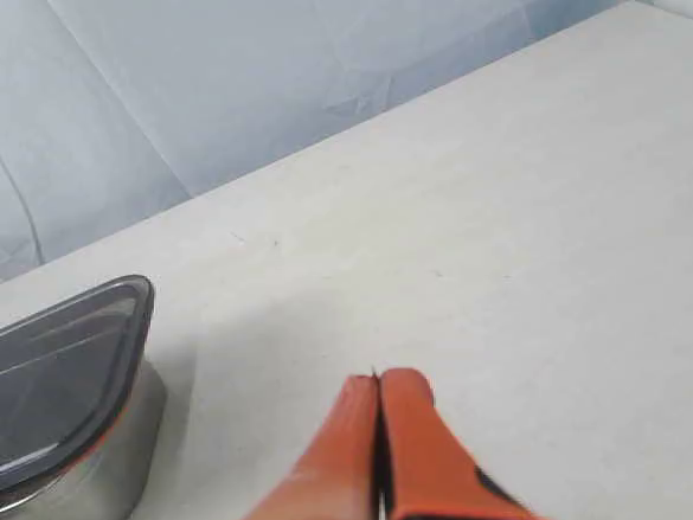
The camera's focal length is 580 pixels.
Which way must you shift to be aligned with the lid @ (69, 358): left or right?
left
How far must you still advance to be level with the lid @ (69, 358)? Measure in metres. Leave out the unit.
0.209
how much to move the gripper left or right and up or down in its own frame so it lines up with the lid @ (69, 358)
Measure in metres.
0.182 left / 0.105 down
